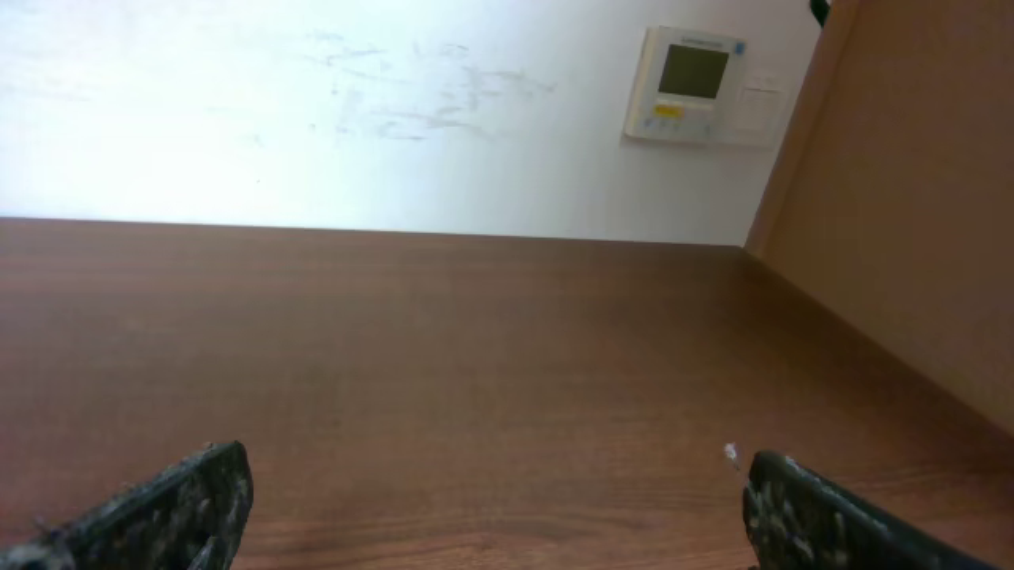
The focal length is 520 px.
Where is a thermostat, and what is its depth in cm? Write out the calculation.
Position in the image: (691, 60)
Endpoints: (676, 139), (696, 32)
Apparent size = sqrt((696 - 676)^2 + (139 - 32)^2) = 109 px
True size: about 12.3 cm
Distance = focal length * true size / apparent size = 520 * 12.3 / 109 = 58.7 cm
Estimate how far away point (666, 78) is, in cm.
60.9
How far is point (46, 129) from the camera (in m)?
0.488
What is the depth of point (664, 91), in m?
0.616
